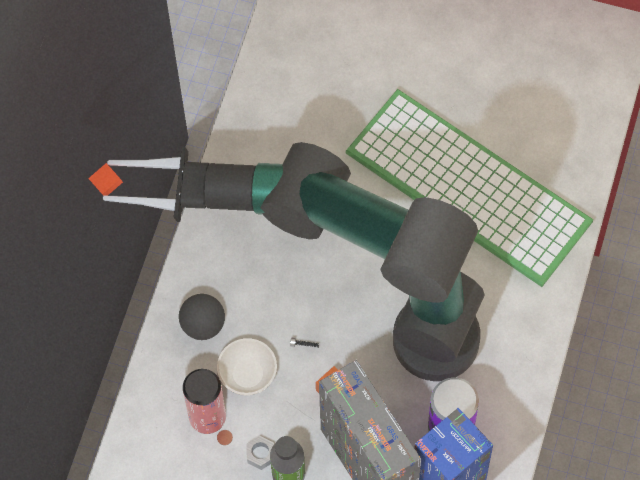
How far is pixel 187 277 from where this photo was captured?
3154 mm

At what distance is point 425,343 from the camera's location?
2.982m

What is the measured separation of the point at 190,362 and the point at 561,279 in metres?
0.553

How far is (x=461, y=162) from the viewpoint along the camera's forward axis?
320.2 centimetres

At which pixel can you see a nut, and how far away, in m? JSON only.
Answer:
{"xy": [255, 444], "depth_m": 3.035}

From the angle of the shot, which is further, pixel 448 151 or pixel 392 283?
pixel 448 151

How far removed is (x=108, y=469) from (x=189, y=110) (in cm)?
140.7

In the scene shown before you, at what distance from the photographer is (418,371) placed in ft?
10.044

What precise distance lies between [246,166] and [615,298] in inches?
50.81

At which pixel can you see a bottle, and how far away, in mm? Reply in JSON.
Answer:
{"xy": [287, 460], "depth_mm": 2930}

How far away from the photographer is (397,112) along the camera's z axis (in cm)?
323.6

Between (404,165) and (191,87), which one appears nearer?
(404,165)

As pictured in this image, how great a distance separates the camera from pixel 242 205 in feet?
10.051

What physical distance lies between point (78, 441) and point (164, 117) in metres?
0.627

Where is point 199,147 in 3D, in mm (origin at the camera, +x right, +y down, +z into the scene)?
(-239, -184, 4289)

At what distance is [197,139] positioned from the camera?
14.093 feet

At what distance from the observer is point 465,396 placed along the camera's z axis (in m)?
2.948

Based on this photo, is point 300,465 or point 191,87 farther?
point 191,87

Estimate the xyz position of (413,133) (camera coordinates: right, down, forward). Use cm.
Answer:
(14.0, -15.9, 322.6)
